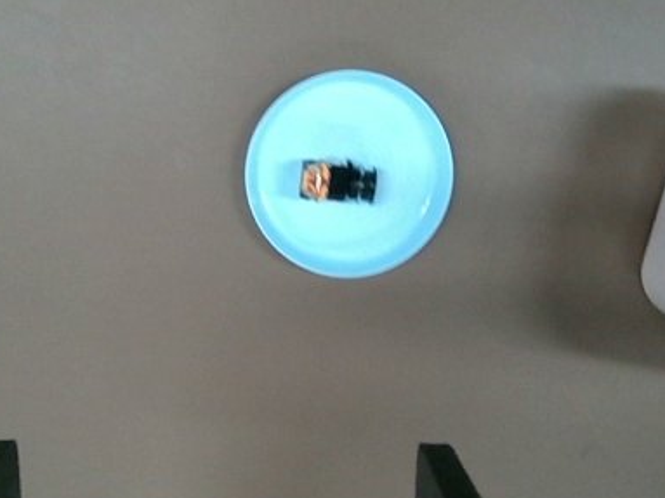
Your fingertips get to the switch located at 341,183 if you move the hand 0.08 m right, 0.06 m up and 0.43 m forward.
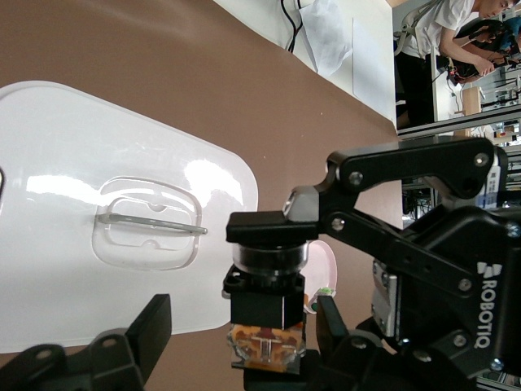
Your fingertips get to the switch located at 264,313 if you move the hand 0.01 m right, 0.02 m up and 0.03 m back.
